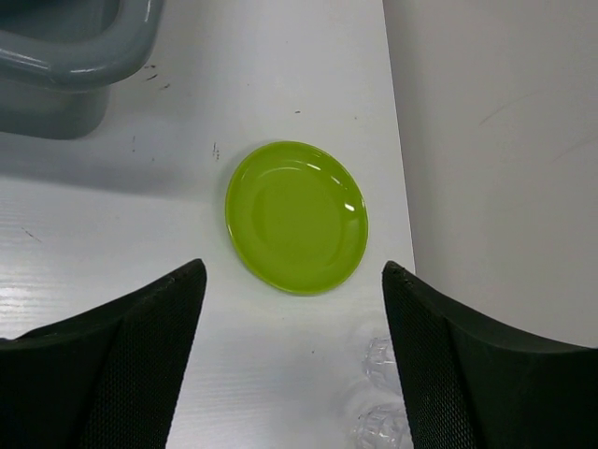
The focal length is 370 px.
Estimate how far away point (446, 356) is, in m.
0.083
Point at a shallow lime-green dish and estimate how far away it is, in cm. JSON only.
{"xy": [295, 208], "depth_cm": 36.1}
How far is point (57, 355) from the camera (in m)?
0.062
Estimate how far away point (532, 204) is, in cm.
34.0
